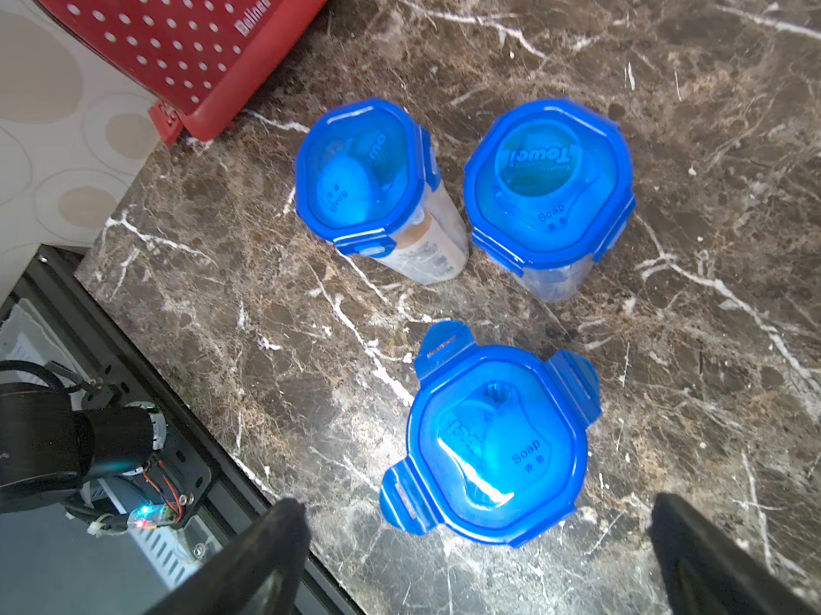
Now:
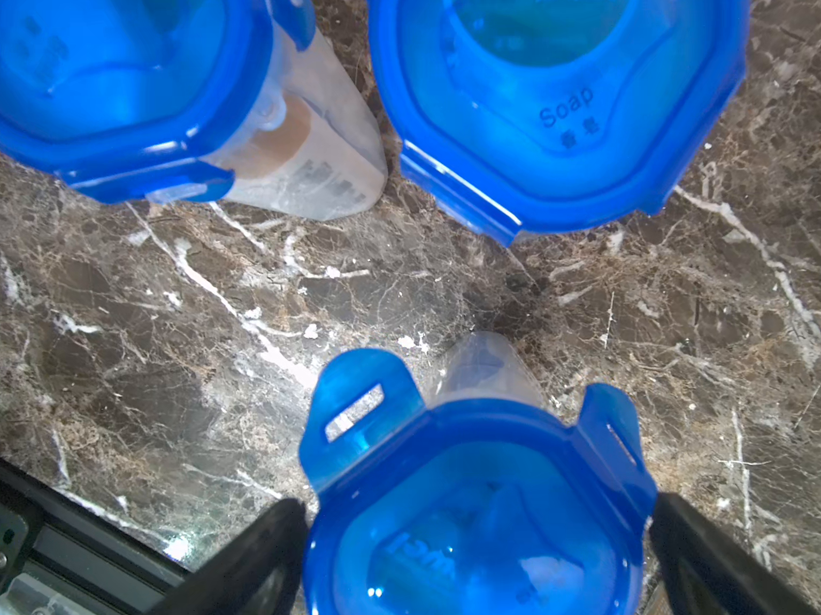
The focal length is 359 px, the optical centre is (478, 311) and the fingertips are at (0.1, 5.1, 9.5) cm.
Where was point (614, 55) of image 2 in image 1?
[569, 190]
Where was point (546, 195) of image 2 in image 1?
[537, 250]
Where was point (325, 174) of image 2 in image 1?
[433, 251]
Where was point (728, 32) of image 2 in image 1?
[622, 177]
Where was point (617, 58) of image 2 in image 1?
[571, 191]
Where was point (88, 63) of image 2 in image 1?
[353, 199]
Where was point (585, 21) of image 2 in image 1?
[557, 177]
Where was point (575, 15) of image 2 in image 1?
[553, 175]
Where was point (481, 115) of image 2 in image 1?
[509, 217]
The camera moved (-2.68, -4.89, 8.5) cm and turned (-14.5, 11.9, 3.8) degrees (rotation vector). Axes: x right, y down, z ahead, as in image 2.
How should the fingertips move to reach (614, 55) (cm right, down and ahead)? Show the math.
Same point in image 1: (569, 190)
Lens distortion: small
With the camera's turn undone = (569, 190) rotated by (14.5, -11.9, -3.8) degrees = (487, 78)
Shift in x = 487 − 614 = -127 px
Pixels from centre = 487 − 478 = 9 px
Depth = (focal length × move right − pixels from centre × move ahead) ÷ shift = (359 × (-2.68) − 9 × 8.5) ÷ (-127) = (-962.12 − 76.5) ÷ (-127) = -1038.62 ÷ (-127) = 8.2 cm
Right of the camera ≈ 3.1 cm
Down from the camera ≈ -5.5 cm
Offset = (right, down, depth) − fingertips = (3.1, -5.5, 8.2) − (0.1, 5.1, 9.5) = (3.0, -10.6, -1.3) cm
Would closing now pinch that exact spot? no
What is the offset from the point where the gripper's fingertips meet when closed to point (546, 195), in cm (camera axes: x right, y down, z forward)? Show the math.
Same point in image 1: (537, 250)
Lens distortion: small
With the camera's turn undone = (537, 250) rotated by (14.5, -11.9, -3.8) degrees = (456, 150)
Shift in x = 456 − 546 = -90 px
Pixels from centre = 456 − 478 = -22 px
Depth = (focal length × move right − pixels from centre × move ahead) ÷ shift = (359 × (-2.68) − (-22) × 8.5) ÷ (-90) = (-962.12 − (-187)) ÷ (-90) = -775.12 ÷ (-90) = 8.6 cm
Right of the camera ≈ 1.6 cm
Down from the camera ≈ -2.6 cm
Offset = (right, down, depth) − fingertips = (1.6, -2.6, 8.6) − (0.1, 5.1, 9.5) = (1.5, -7.7, -0.9) cm
Would closing now pinch that exact spot? no
